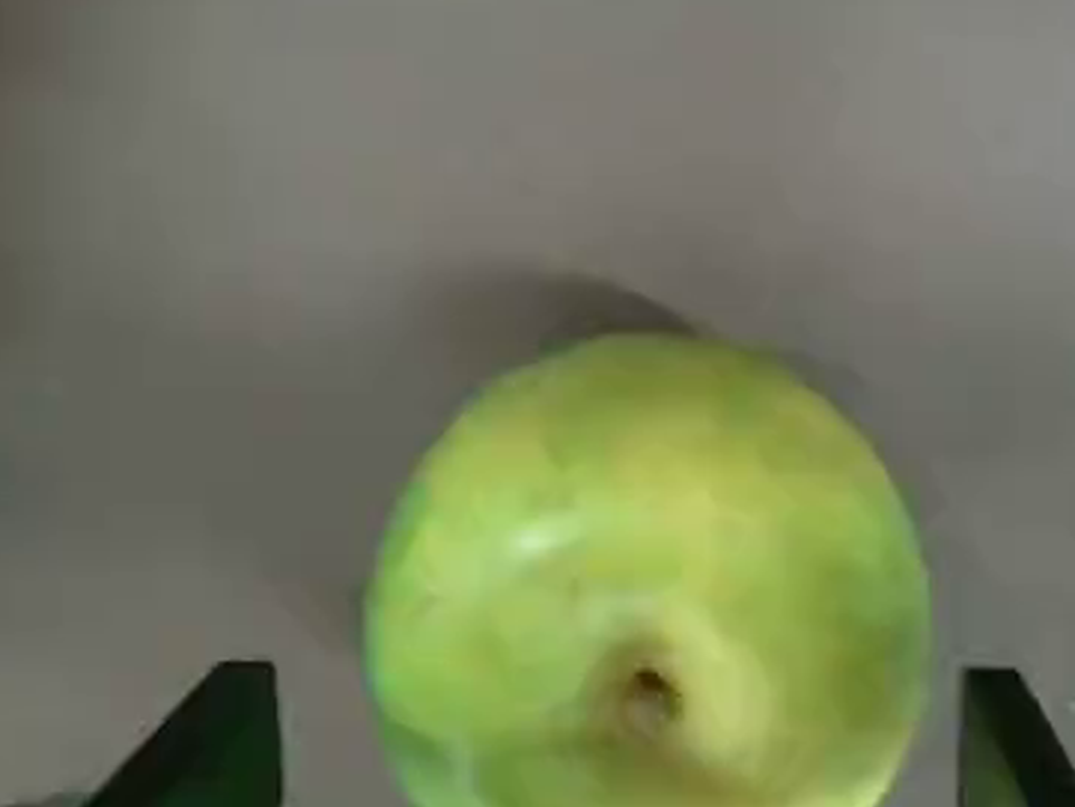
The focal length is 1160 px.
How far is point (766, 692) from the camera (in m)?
0.143
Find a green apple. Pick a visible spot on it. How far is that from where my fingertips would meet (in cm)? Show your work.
Where the fingertips would meet: at (625, 683), depth: about 15.6 cm
Green apple: at (644, 603), depth: about 14.1 cm
Ahead = object depth - fingertip depth = 14.1 - 15.6 = -1.5 cm
Right of the fingertips: about 0.3 cm
Down from the fingertips: about -1.5 cm
Total distance = sqrt(ahead^2 + right^2 + down^2) = sqrt((-1.5)^2 + 0.3^2 + (-1.5)^2) = 2.1 cm
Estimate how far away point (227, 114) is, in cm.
19.1
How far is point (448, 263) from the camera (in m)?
0.197
